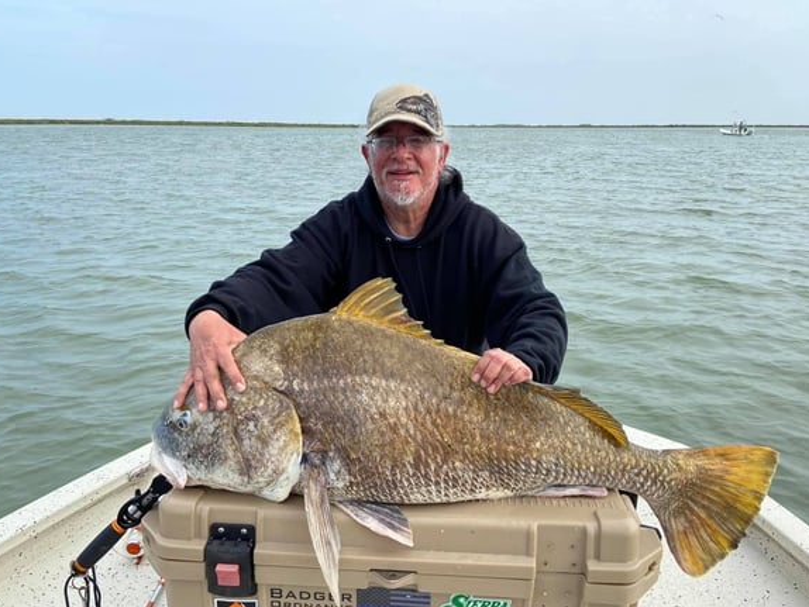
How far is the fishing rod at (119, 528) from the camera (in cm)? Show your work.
Edge pixels: (164, 476), (72, 576)
Real size ≈ 40.4 cm
Size in pixels = √((164 - 72)² + (576 - 476)²) = 136 px
Focal length ≈ 740 px
Depth = focal length · real size / size in pixels = 740 · 40.4 / 136 = 219.8 cm
